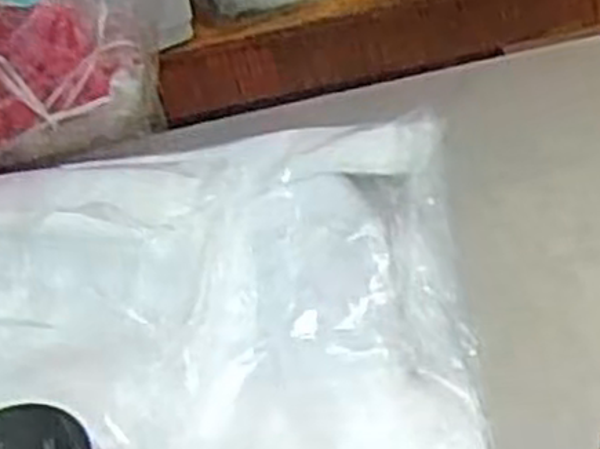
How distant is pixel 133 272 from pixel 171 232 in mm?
37

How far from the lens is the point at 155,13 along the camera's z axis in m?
0.79

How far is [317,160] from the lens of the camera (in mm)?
655

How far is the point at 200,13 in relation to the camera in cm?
82.5

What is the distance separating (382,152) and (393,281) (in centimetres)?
10.5

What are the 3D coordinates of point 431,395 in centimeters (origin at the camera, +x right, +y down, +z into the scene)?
(6.4, 8.4, 52.0)

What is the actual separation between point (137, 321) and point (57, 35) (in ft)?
0.73

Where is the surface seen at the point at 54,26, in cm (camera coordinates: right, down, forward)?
(-15.8, -12.8, 69.0)

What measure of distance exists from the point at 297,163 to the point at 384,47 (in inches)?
9.12

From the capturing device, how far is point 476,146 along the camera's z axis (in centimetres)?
64.1

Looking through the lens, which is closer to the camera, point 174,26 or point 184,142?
point 184,142

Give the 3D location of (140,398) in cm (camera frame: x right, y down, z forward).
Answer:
(-8.1, 8.8, 54.2)

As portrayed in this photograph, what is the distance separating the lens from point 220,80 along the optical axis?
85.6 cm

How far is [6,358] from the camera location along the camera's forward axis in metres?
0.56

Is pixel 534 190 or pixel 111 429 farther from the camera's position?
pixel 534 190

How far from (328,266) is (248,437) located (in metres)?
0.11

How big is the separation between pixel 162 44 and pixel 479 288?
0.38 metres

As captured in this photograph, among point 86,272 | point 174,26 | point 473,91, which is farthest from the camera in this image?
point 174,26

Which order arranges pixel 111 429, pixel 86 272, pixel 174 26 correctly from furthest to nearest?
1. pixel 174 26
2. pixel 86 272
3. pixel 111 429

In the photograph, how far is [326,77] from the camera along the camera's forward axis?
34.22 inches

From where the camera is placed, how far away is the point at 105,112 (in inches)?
28.35

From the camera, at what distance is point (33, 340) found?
22.41 inches
